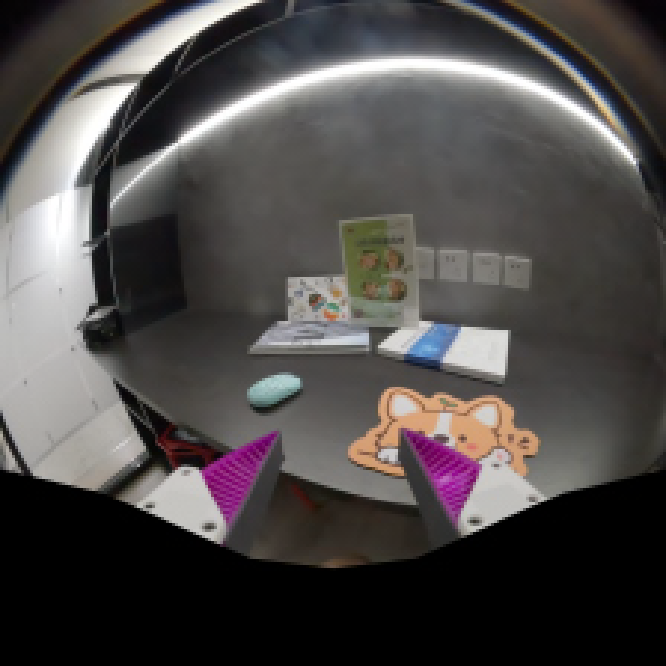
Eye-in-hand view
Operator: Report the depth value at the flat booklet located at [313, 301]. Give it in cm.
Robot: About 85 cm.
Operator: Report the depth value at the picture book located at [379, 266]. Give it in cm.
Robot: About 70 cm.
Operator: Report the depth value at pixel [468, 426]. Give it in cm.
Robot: About 34 cm.
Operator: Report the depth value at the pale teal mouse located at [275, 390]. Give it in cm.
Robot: About 43 cm.
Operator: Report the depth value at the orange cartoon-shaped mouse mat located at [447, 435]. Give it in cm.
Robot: About 32 cm.
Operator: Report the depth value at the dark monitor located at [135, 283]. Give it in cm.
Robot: About 88 cm.
